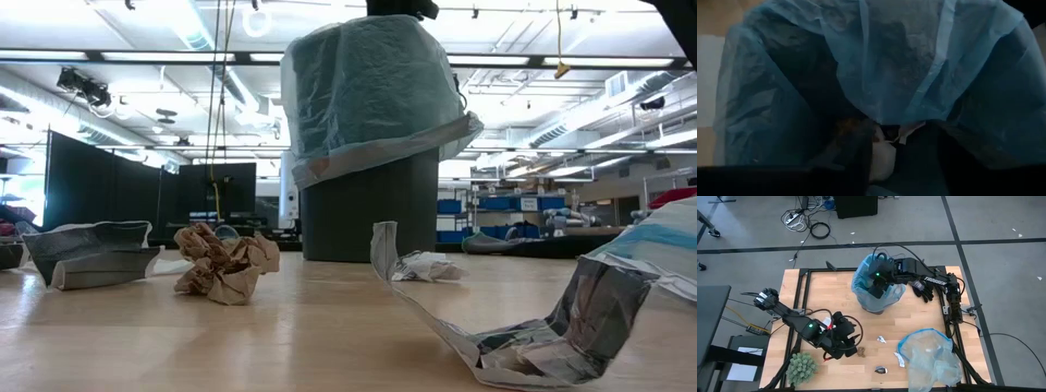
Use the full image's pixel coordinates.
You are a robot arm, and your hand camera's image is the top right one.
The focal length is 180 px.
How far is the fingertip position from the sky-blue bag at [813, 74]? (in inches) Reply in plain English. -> 3.8 inches away.
